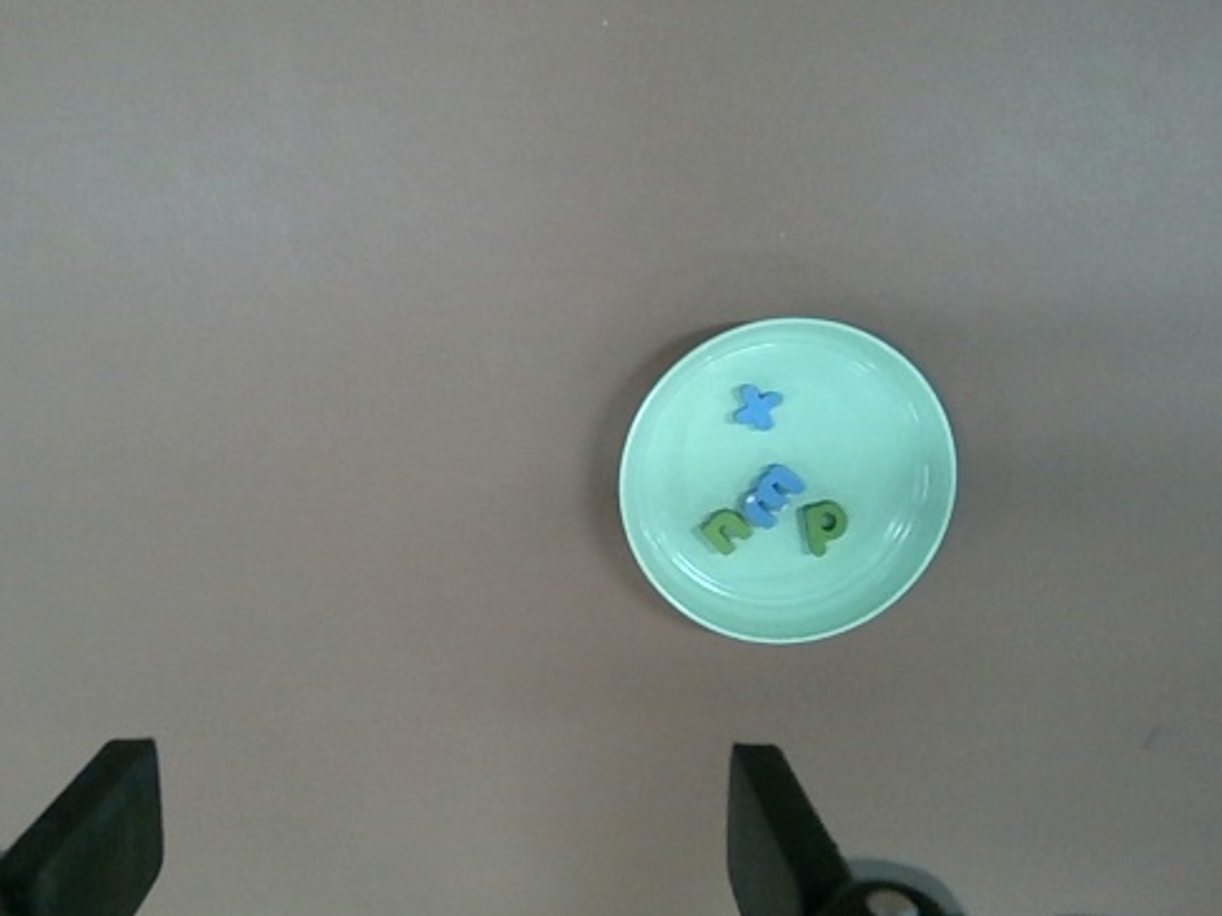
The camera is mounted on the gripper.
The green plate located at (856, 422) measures 0.20 metres across.
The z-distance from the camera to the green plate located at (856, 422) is 0.59 metres.
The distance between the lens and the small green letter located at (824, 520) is 0.60 metres.
